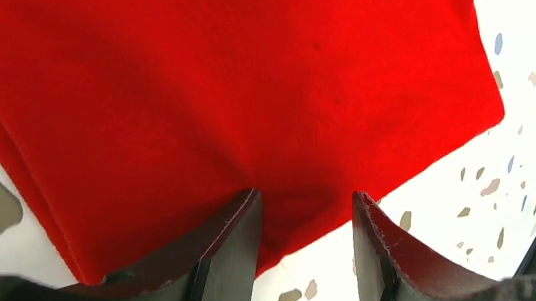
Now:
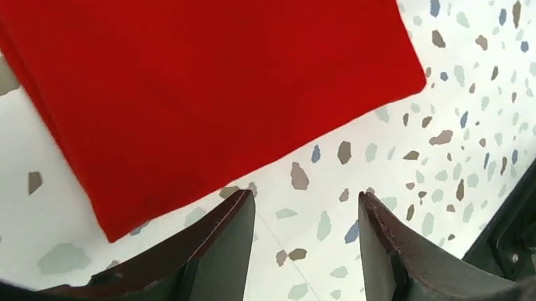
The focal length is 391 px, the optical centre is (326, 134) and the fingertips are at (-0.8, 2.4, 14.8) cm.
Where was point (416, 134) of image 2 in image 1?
[470, 188]
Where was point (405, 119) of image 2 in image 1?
[462, 174]
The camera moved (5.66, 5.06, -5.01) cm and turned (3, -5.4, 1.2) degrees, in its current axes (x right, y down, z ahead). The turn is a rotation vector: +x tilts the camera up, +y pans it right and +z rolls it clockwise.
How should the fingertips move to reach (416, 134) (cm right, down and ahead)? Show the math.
Match in image 1: (470, 188)
Lens distortion: small
Without the rotation = (470, 188) rotated by (-3, 5.4, -1.2) degrees = (516, 208)
Parallax in x = 516 − 416 = 100 px
Pixels from centre = 516 − 326 = 190 px
Depth = (focal length × move right − pixels from centre × move ahead) ÷ parallax = (391 × 5.66 − 190 × (-5.01)) ÷ 100 = (2213.06 − (-951.9)) ÷ 100 = 3164.96 ÷ 100 = 31.6 cm
Right of the camera = (x − centre x) × depth ÷ focal length = (416 − 326) × 31.6 ÷ 391 = 7.3 cm
Down from the camera = (y − centre y) × depth ÷ focal length = (134 − 134) × 31.6 ÷ 391 = 0.0 cm
From the fingertips = (right, down, depth) − fingertips = (7.3, 0.0, 31.6) − (-0.8, 2.4, 14.8) = (8.1, -2.4, 16.8) cm
Between the fingers? no
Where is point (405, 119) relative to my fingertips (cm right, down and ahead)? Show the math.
Match in image 1: (462, 174)
Lens distortion: small
Without the rotation = (462, 174) rotated by (-3, 5.4, -1.2) degrees = (507, 193)
Parallax in x = 507 − 405 = 102 px
Pixels from centre = 507 − 326 = 181 px
Depth = (focal length × move right − pixels from centre × move ahead) ÷ parallax = (391 × 5.66 − 181 × (-5.01)) ÷ 102 = (2213.06 − (-906.81)) ÷ 102 = 3119.87 ÷ 102 = 30.6 cm
Right of the camera = (x − centre x) × depth ÷ focal length = (405 − 326) × 30.6 ÷ 391 = 6.2 cm
Down from the camera = (y − centre y) × depth ÷ focal length = (119 − 134) × 30.6 ÷ 391 = -1.2 cm
From the fingertips = (right, down, depth) − fingertips = (6.2, -1.2, 30.6) − (-0.8, 2.4, 14.8) = (7.0, -3.6, 15.8) cm
Between the fingers? no
